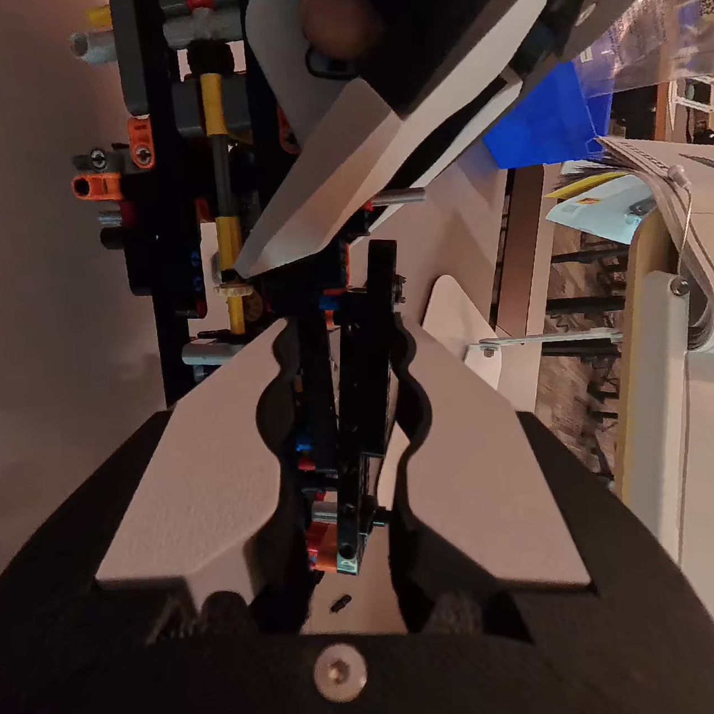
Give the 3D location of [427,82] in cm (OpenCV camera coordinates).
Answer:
(1.5, -5.8, 9.6)

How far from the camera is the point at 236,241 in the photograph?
14.2 cm

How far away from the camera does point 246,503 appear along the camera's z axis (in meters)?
0.072

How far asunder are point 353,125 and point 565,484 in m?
0.089

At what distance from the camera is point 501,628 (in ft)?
0.213

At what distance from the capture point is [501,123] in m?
0.449

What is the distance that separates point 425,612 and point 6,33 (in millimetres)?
429

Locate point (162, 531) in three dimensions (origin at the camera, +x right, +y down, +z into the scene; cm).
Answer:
(-3.0, 2.7, 6.7)

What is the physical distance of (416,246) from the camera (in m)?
0.384

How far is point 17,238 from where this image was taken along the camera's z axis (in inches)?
6.60

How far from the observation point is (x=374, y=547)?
34.4 centimetres

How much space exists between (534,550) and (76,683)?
60 millimetres

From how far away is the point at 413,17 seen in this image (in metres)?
0.094

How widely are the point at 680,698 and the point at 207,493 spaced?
0.068m

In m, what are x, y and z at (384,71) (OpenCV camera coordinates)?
(0.006, -0.062, 0.099)

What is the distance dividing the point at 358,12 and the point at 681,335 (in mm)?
277

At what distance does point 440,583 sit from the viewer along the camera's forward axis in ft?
0.231
